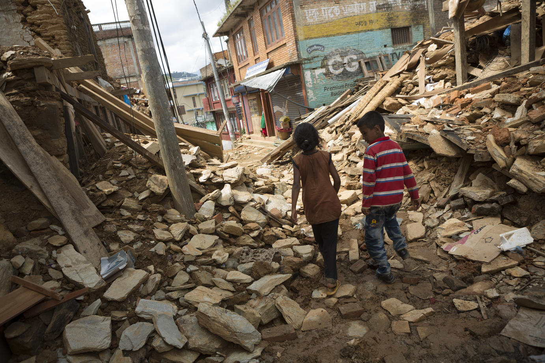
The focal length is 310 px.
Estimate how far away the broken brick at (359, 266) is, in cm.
358.1
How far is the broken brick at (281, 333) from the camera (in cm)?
271.5
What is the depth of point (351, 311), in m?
2.863
